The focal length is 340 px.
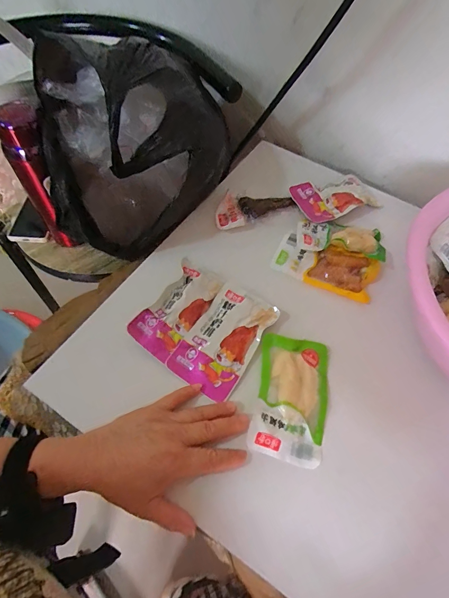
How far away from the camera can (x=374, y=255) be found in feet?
1.555

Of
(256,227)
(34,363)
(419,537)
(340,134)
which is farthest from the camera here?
(340,134)

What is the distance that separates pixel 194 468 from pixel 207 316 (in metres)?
0.169

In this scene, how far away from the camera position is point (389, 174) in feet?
1.843

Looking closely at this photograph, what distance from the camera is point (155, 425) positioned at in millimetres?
340

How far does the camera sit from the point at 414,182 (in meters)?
0.552

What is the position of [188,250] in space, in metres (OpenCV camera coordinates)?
(-0.050, -0.067, 0.468)

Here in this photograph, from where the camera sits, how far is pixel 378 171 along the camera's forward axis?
22.34 inches

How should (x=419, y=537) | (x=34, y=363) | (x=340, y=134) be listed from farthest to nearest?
(x=340, y=134)
(x=34, y=363)
(x=419, y=537)

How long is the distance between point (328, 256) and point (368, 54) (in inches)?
10.86

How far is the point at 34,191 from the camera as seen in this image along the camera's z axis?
1.682ft

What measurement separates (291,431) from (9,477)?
10.48 inches

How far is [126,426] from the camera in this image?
1.124 ft

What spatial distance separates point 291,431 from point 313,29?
59.2cm

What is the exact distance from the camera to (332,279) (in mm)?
465

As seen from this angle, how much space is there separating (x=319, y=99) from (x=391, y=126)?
0.387ft

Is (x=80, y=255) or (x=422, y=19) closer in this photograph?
(x=422, y=19)

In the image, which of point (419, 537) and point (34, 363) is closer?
point (419, 537)

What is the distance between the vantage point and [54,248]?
634mm

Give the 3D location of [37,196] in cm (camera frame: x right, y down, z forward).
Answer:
(-28.3, -15.5, 51.8)

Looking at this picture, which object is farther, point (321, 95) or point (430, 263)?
point (321, 95)

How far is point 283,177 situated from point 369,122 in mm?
155

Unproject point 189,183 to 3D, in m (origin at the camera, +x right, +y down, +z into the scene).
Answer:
(-0.045, -0.147, 0.435)
